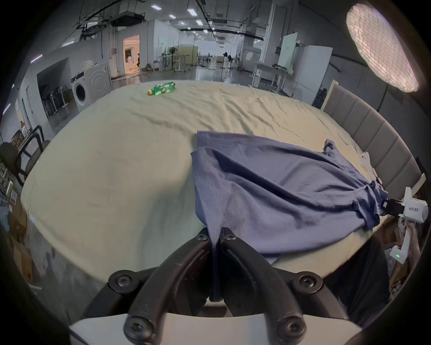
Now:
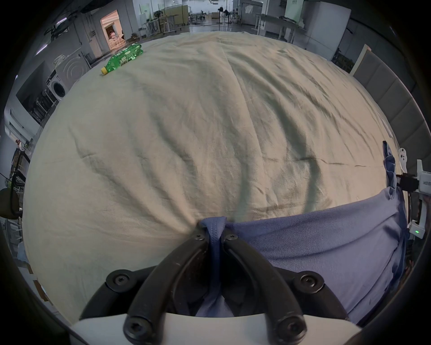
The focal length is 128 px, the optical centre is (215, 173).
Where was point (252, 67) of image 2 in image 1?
[236, 111]
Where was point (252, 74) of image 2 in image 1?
[235, 114]
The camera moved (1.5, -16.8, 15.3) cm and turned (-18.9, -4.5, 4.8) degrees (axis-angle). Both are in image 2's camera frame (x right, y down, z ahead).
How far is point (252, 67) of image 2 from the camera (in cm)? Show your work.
Match in image 1: (236, 111)
Lens distortion: too large to triangulate
Depth by eye ≈ 17.5 cm
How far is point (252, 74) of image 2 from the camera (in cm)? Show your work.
Match in image 1: (235, 114)
Lens distortion: too large to triangulate
Depth by eye ≈ 16.3 cm
